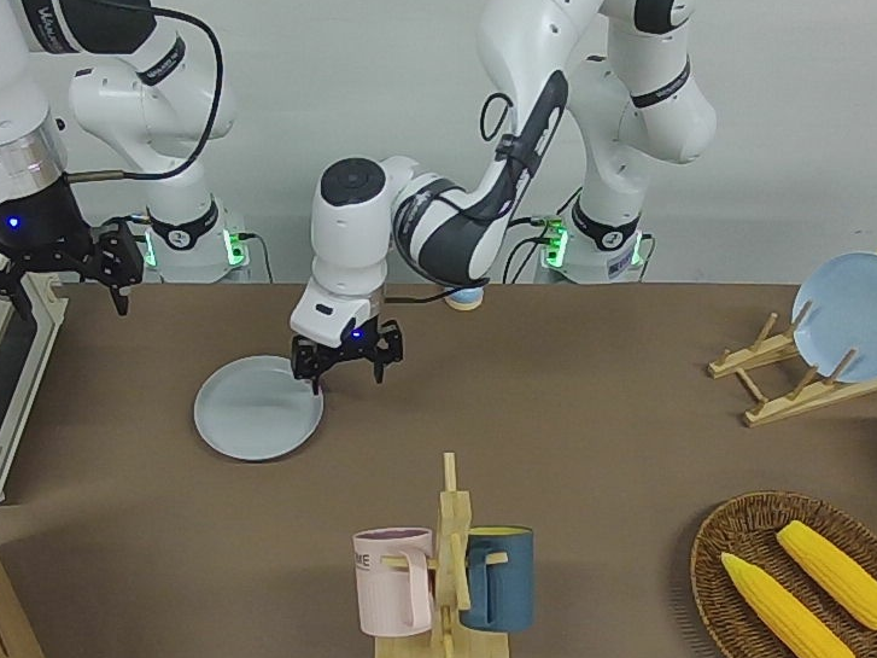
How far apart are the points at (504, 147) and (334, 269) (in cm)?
22.8
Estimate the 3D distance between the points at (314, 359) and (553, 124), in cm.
42.0
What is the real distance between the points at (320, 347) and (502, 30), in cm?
42.3
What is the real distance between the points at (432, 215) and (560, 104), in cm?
18.5
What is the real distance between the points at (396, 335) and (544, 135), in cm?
31.0
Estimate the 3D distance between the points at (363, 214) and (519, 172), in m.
0.180
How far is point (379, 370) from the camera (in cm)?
103.3
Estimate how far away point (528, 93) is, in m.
0.792
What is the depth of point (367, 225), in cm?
78.0
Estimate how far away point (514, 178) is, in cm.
80.2
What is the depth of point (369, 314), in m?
0.888
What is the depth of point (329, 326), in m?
0.851
